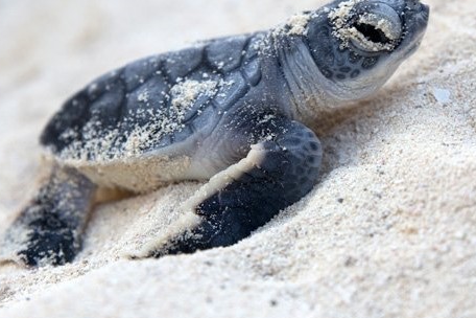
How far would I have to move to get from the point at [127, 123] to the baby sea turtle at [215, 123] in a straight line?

My estimate is 18 mm.

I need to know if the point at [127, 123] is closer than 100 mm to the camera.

Nope

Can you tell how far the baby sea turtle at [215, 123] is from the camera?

171 mm from the camera.

